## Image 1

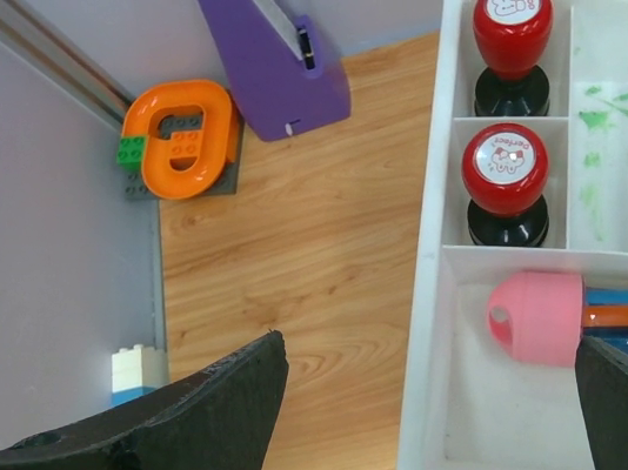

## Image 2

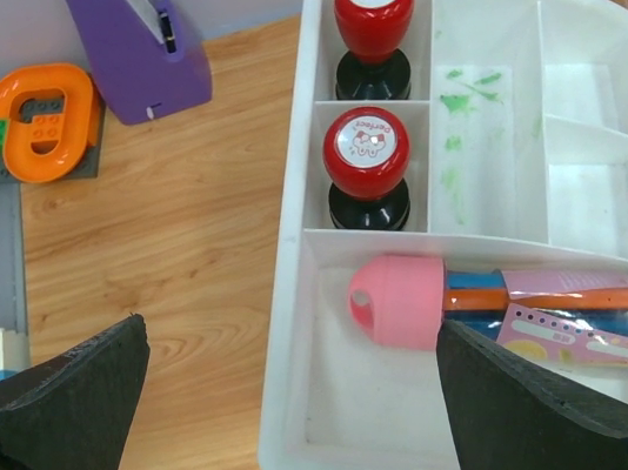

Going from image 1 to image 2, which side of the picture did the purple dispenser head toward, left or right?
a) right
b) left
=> b
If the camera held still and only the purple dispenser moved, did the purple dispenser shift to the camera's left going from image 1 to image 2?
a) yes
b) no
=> a
